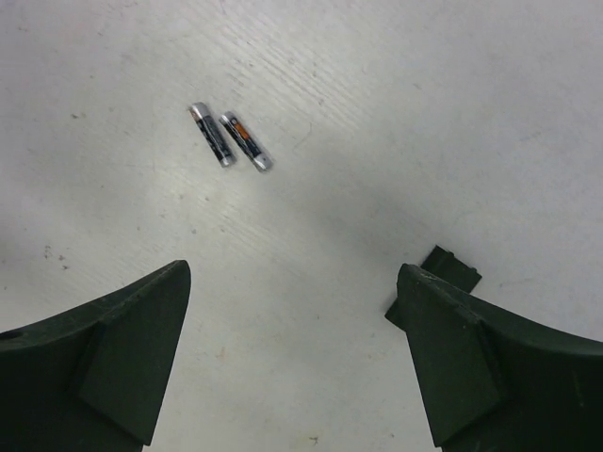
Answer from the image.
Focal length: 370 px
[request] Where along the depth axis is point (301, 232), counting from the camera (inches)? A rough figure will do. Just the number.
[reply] 10
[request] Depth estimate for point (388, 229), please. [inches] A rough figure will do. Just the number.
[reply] 10
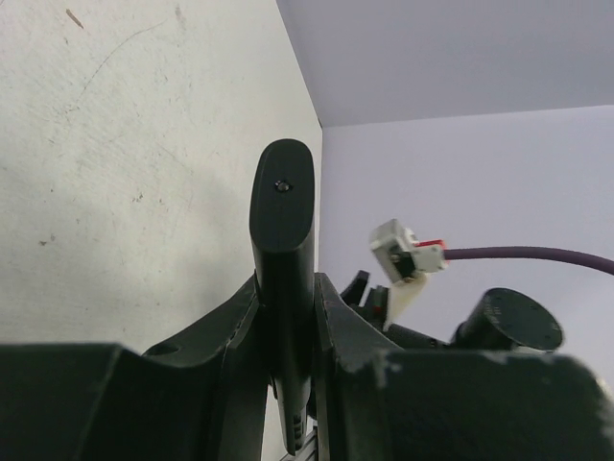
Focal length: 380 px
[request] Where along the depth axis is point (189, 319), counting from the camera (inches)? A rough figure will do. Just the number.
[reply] 13
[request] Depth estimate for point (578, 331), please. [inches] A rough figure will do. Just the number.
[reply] 29
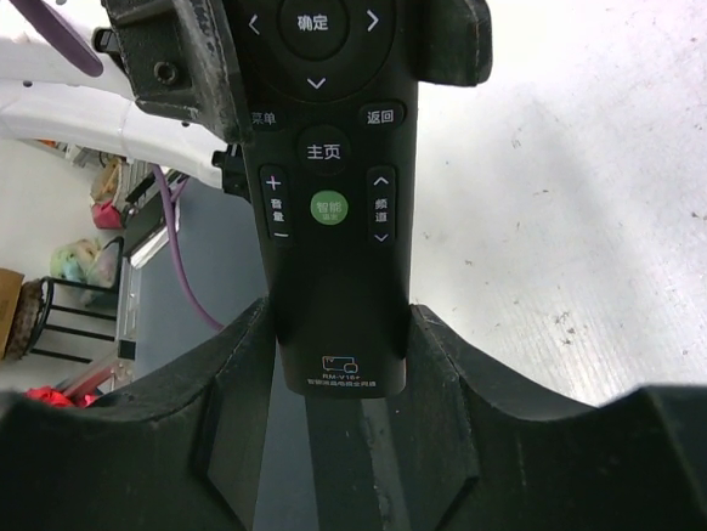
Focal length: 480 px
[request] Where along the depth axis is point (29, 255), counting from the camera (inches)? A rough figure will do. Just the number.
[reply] 90
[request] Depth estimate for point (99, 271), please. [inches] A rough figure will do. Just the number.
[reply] 92
